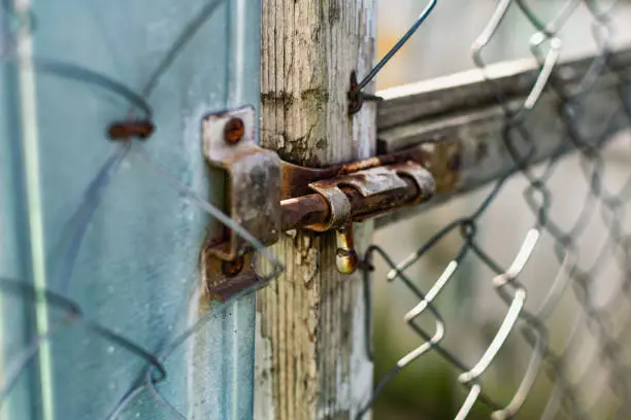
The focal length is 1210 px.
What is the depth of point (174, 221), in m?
0.46
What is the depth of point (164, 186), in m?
0.45
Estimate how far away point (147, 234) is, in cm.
45.0
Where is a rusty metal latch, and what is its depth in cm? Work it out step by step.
Location: (296, 199)
Endpoints: (226, 207), (432, 180)
Size in pixels = sqrt((432 - 226)^2 + (207 - 180)^2) = 208 px
Real size ≈ 8.5 cm
Depth = focal length * real size / size in pixels = 1210 * 8.5 / 208 = 49.4 cm
